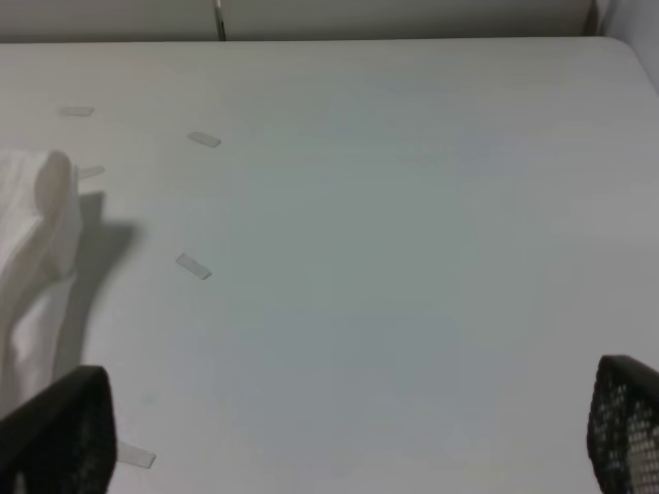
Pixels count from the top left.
[request] Could you work out the distance between the spot at column 111, row 239 and the spot at column 487, row 102 in centimeters? Round it. Format: JSON
[reply] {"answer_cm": 36}
[request] Please report the distance between the lens and the spot at column 216, row 171. In centimeters, please. Round it. Format: JSON
[reply] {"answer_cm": 53}
[request] The spot at column 114, row 111 is how far from the camera in centimeters? Round it. Format: JSON
[reply] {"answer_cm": 59}
[request] Please report the distance between the lens and the spot at column 22, row 54. In centimeters, please. Round it. Format: JSON
[reply] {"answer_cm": 65}
[request] Please compute the straight-line distance between the spot at column 216, row 171 and the spot at column 63, row 292. In centimeters, please. Round it. Format: JSON
[reply] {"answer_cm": 16}
[request] which of the spot at column 487, row 102 and the spot at column 111, row 239 does the camera see from farther away
Format: JSON
[reply] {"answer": "spot at column 487, row 102"}
[request] How far away from the viewer does the spot at column 63, row 292 sit in centimeters? Round it. Format: JSON
[reply] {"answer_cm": 43}
[request] Guess how far the spot at column 275, row 434 is from the lens. In centimeters, please. Round it. Format: JSON
[reply] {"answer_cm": 37}
